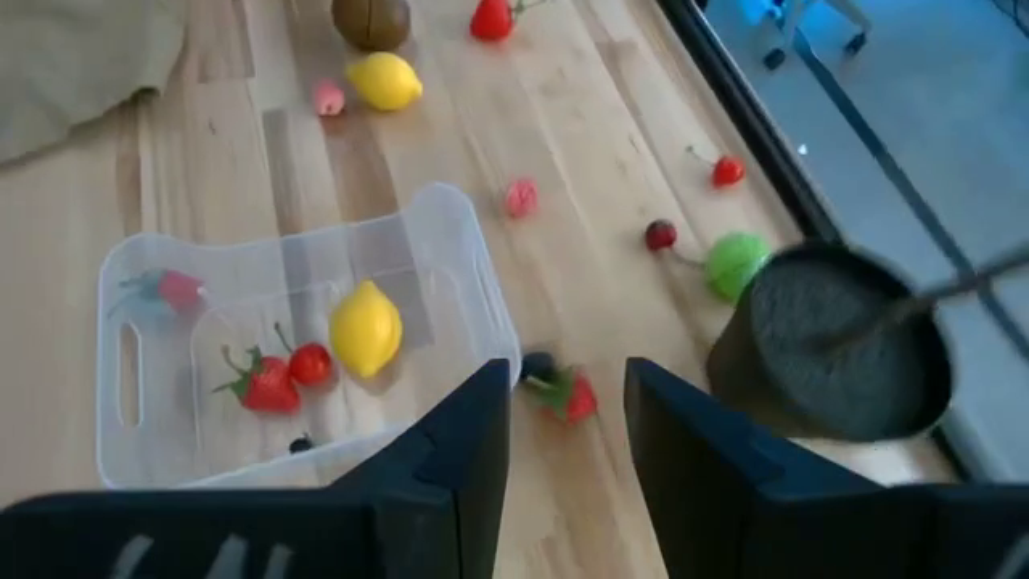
How wide is the lemon @ 383,78, so I know how far to open the claw? (in inches) Answer in JSON.
=> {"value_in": 2}
